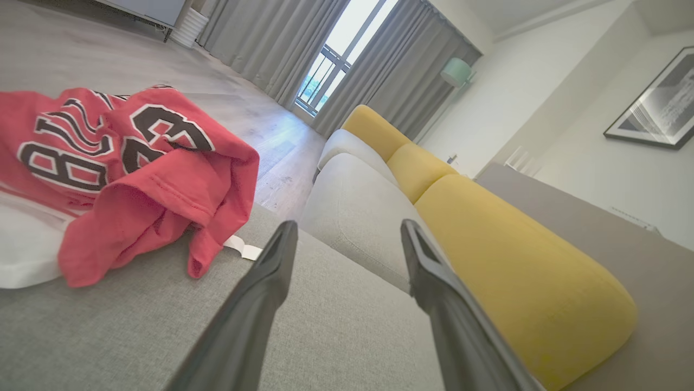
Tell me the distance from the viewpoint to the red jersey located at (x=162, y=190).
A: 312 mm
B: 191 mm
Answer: B
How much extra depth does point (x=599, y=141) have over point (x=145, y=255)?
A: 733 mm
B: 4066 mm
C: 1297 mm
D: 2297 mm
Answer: C
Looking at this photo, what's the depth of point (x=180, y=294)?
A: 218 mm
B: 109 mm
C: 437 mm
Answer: A
